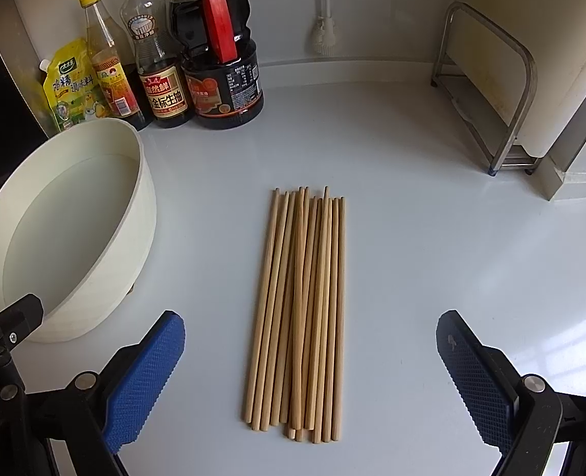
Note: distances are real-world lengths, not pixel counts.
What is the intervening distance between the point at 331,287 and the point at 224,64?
281 mm

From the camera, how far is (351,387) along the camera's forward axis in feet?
0.77

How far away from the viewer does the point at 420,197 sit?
32.9 centimetres

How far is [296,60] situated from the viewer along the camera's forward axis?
43.2 cm

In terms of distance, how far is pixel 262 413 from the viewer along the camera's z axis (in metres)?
0.23

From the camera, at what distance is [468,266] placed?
0.28 metres

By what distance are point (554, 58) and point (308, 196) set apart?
302mm

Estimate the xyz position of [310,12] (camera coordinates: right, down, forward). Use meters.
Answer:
(0.020, -0.321, 0.365)

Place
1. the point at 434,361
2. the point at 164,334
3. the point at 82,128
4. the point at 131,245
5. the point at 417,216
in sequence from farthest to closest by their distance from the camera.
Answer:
the point at 82,128 > the point at 417,216 > the point at 131,245 > the point at 434,361 > the point at 164,334

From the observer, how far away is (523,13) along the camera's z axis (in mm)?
199

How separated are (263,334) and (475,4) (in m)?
0.47

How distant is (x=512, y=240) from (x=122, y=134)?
1.562 ft

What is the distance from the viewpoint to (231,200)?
34.5 cm

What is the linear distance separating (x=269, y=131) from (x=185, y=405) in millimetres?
337

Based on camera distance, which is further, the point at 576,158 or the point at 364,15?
the point at 364,15

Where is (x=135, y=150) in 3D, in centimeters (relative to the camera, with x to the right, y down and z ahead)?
(-19.3, -10.5, 33.9)

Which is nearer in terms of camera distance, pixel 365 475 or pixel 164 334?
pixel 164 334

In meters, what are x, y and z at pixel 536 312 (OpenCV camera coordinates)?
(0.248, 0.078, 0.245)

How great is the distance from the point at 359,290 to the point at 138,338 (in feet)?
0.71

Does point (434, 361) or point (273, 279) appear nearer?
point (434, 361)

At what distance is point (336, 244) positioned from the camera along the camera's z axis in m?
0.30

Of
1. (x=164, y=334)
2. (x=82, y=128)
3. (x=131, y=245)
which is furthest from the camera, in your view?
(x=82, y=128)

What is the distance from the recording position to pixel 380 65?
431 mm
